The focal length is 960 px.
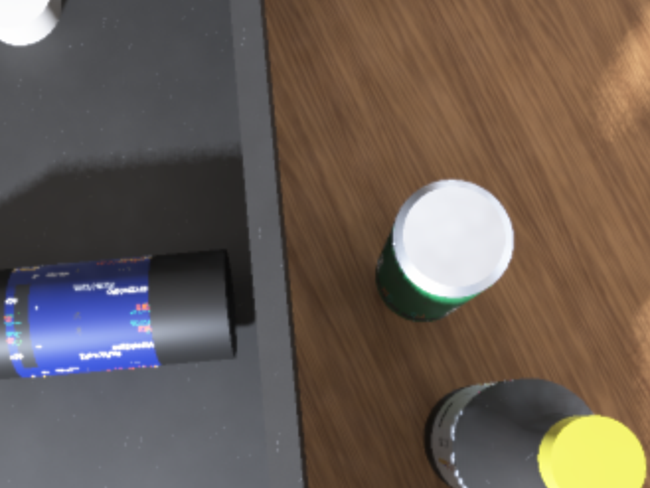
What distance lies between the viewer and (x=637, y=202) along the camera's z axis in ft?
1.858

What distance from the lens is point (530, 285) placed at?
557 mm

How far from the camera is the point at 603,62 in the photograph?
22.86 inches

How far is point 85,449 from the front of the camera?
0.535 m
